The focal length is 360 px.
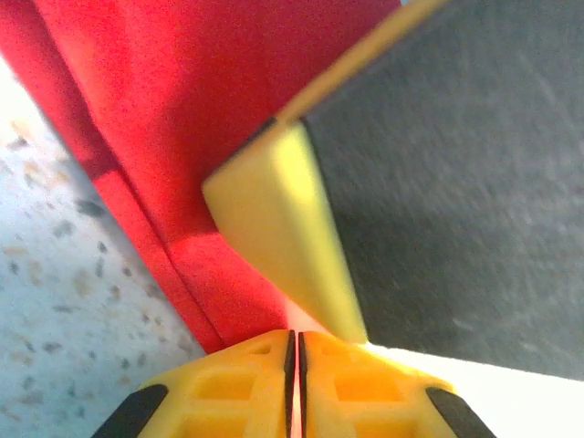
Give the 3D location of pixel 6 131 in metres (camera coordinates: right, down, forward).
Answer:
(-0.050, -0.015, 0.062)

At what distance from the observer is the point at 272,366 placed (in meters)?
0.070

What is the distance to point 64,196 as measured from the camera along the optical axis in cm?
6.7

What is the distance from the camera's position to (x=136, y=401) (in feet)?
0.192

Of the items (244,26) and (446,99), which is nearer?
(446,99)

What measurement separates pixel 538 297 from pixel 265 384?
4.5 cm

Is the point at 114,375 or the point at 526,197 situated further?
the point at 114,375

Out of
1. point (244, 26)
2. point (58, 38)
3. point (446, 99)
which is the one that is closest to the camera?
point (446, 99)

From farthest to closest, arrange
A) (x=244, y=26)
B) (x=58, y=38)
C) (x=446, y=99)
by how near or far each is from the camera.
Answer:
(x=244, y=26)
(x=58, y=38)
(x=446, y=99)

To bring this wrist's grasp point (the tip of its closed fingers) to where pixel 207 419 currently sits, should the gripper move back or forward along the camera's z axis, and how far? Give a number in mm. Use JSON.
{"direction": "back", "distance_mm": 36}

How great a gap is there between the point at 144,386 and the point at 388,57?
0.214 feet

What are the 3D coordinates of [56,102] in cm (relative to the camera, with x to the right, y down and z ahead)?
(-4.4, -2.1, 6.5)

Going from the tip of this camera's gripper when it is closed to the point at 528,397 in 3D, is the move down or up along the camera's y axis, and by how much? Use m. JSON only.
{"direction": "down", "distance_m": 0.051}

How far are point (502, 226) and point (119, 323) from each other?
0.073m

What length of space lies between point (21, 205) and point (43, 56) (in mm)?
27

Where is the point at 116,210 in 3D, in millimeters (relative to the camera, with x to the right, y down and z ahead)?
(-35, -2, 71)

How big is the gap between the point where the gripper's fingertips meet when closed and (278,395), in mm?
32

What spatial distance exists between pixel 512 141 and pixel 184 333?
0.243ft

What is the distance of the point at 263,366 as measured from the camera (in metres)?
0.070

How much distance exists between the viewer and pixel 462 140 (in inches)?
1.50

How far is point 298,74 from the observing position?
9.1cm

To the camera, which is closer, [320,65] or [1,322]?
[1,322]

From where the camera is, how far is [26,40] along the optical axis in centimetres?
6.2

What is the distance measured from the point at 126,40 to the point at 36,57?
16mm

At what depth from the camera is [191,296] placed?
0.264 ft

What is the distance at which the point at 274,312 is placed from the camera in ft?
0.295

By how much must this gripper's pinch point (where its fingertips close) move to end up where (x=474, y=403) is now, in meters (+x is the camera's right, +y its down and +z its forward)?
(0.074, 0.042, 0.052)
